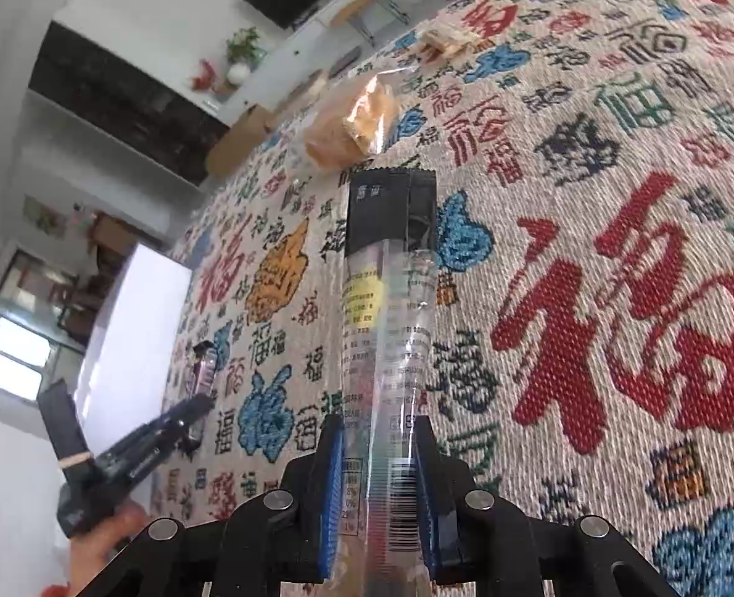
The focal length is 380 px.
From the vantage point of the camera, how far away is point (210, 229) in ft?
1.92

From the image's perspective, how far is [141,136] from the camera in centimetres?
283.1

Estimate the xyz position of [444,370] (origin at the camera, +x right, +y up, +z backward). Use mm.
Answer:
(36, -33, -174)

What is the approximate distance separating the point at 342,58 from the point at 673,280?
9.126ft

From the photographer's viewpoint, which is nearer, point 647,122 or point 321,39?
point 647,122

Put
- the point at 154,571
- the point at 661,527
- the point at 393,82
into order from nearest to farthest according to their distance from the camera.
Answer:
1. the point at 154,571
2. the point at 661,527
3. the point at 393,82

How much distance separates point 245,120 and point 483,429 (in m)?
2.88

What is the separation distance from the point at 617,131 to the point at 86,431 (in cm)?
54.2

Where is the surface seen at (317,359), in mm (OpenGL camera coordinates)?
(-32, -39, -244)

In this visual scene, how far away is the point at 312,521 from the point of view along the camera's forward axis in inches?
2.80

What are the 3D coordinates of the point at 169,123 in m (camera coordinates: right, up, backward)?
(-1.711, 1.563, -2.765)

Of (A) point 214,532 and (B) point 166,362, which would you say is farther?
(B) point 166,362

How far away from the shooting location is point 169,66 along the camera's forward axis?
237.8cm

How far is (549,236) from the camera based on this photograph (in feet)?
0.54

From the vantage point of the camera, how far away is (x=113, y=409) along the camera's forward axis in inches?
14.59

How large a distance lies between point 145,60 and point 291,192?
308.6 cm

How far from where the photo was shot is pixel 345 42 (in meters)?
2.23

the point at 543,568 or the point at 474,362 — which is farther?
the point at 474,362

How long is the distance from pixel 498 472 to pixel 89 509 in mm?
268

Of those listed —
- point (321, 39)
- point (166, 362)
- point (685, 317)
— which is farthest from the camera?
point (321, 39)

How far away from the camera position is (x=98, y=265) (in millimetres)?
3586

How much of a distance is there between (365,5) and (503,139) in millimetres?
2462

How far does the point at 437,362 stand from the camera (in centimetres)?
17.8
